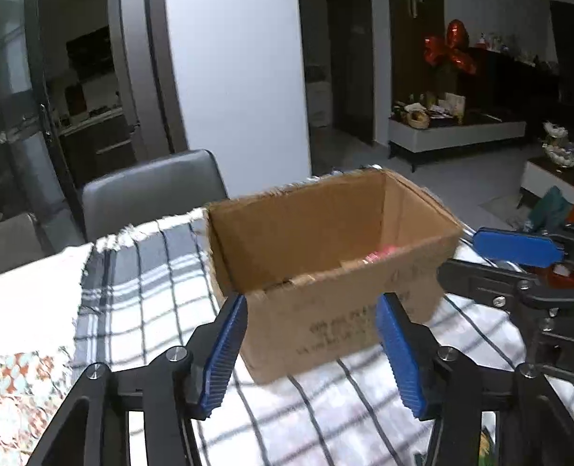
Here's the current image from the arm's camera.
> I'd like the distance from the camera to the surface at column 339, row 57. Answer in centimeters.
roughly 282.8 centimeters
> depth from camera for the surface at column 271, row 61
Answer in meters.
roughly 1.169 meters
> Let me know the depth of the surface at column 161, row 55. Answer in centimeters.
roughly 100.1 centimeters
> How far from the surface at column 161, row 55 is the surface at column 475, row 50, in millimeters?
roughly 2764 millimeters
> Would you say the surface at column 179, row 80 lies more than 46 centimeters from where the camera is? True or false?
true
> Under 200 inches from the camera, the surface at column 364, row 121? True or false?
true
